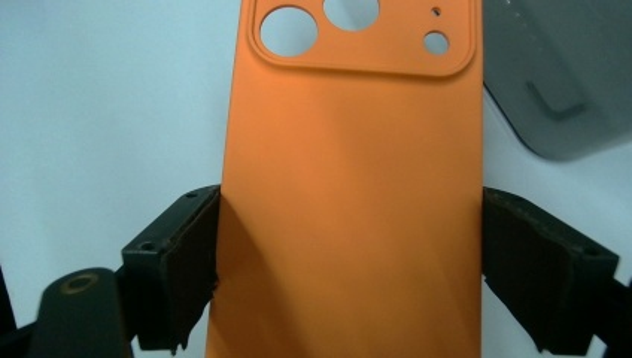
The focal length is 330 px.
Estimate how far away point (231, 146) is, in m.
0.08
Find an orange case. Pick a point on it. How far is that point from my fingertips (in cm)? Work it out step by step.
Where the fingertips would meet: pixel (341, 197), depth ≈ 11.2 cm
Orange case: pixel (349, 239), depth ≈ 7.9 cm
Forward = object depth − fingertip depth = 7.9 − 11.2 = -3.3 cm
Right of the fingertips ≈ -0.1 cm
Down from the fingertips ≈ 0.8 cm
Distance = √(forward² + right² + down²) = √((-3.3)² + (-0.1)² + 0.8²) = 3.4 cm
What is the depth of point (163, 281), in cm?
5.8
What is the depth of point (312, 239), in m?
0.08
